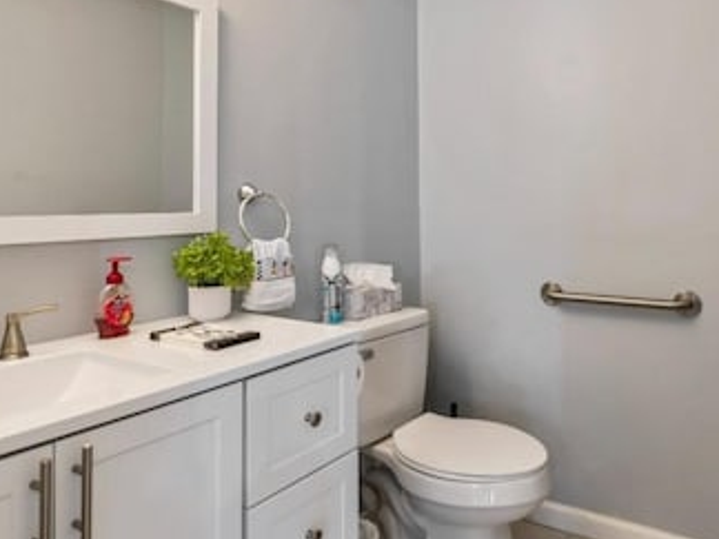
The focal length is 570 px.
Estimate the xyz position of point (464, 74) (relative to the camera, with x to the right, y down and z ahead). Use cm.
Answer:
(42, -77, 212)

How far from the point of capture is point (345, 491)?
55.5 inches

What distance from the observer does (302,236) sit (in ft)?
6.20

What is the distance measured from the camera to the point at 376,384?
1.81 m

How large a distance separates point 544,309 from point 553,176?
490mm

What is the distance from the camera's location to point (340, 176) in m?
1.98

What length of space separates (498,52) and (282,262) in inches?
44.3

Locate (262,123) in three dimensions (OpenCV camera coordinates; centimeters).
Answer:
(-27, -44, 175)

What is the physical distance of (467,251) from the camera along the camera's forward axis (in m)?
2.20

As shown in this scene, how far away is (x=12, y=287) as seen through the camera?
1.34 m

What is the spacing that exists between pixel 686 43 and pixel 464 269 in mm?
1147

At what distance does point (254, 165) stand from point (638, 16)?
1327mm

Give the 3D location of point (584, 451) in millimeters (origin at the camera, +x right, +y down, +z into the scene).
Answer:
(810, 644, 1975)

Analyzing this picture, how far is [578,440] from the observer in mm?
1987

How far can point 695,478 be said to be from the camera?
5.70 ft

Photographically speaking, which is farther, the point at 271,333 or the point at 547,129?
the point at 547,129

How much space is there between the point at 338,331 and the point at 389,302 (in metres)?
0.58

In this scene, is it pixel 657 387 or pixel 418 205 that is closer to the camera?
pixel 657 387

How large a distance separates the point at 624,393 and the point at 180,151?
1.57 m

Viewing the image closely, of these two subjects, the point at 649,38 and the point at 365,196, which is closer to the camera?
the point at 649,38

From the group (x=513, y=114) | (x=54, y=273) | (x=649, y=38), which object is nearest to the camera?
(x=54, y=273)

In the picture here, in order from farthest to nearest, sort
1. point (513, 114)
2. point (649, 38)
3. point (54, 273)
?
1. point (513, 114)
2. point (649, 38)
3. point (54, 273)

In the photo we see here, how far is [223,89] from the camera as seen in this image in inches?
64.9
